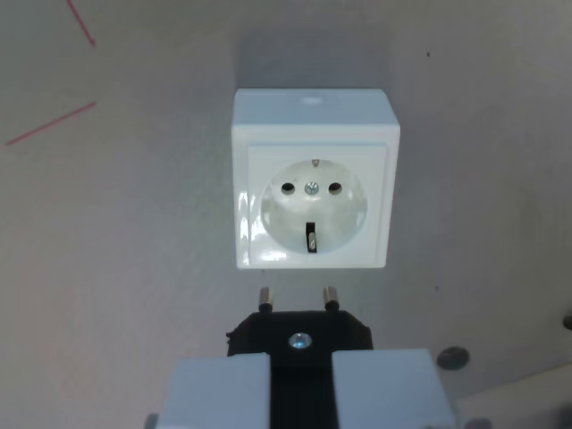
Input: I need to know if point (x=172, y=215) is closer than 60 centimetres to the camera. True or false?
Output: True
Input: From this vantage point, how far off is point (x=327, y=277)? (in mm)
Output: Roughly 276 millimetres
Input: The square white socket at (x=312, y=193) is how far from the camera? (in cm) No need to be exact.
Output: Roughly 21 centimetres
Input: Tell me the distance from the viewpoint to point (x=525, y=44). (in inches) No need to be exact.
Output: Roughly 9 inches
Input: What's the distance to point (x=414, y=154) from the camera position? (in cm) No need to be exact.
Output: Roughly 24 centimetres
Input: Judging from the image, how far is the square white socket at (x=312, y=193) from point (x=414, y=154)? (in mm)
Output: Roughly 59 millimetres
